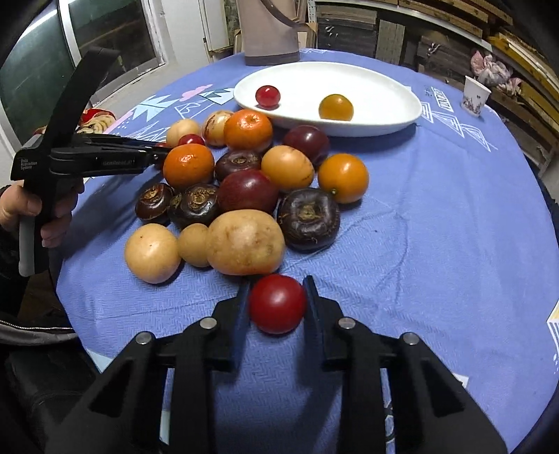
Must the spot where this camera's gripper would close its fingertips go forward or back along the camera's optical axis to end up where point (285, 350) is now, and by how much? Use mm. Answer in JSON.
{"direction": "back", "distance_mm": 23}

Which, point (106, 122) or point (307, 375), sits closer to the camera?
point (307, 375)

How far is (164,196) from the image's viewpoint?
159 mm

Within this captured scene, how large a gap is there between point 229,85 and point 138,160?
32.2 cm

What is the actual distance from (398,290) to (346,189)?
7.6 cm

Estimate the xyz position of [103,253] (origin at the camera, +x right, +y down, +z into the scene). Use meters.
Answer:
(-0.163, 0.022, 0.153)

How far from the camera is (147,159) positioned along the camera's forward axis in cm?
15.1

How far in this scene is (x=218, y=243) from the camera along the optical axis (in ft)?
0.337

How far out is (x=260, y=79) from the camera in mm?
286

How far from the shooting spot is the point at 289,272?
0.133m

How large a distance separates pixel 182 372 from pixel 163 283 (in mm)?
98

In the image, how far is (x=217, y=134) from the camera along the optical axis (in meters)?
0.202

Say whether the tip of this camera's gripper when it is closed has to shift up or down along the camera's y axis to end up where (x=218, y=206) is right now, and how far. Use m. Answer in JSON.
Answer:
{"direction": "up", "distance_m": 0.053}

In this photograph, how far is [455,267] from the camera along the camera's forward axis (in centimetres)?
12.0

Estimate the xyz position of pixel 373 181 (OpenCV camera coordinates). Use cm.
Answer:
(8.5, -4.3, 17.2)

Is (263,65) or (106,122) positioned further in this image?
(106,122)

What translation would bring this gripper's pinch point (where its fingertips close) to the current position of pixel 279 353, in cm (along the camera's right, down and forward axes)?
(0.1, 3.2, -2.4)

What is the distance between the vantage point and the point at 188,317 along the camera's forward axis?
12.0 centimetres

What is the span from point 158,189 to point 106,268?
86mm

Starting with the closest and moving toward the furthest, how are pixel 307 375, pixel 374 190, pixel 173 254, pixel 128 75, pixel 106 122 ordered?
1. pixel 307 375
2. pixel 173 254
3. pixel 374 190
4. pixel 106 122
5. pixel 128 75

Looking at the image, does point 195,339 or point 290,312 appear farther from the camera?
point 290,312

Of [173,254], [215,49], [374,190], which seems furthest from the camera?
[215,49]

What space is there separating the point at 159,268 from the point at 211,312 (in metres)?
0.044

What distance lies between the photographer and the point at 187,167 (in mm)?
156

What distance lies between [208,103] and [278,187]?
0.270m

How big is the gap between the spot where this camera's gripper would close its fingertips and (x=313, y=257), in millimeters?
31

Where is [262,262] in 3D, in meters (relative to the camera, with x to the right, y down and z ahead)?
(-0.007, 0.016, 0.104)
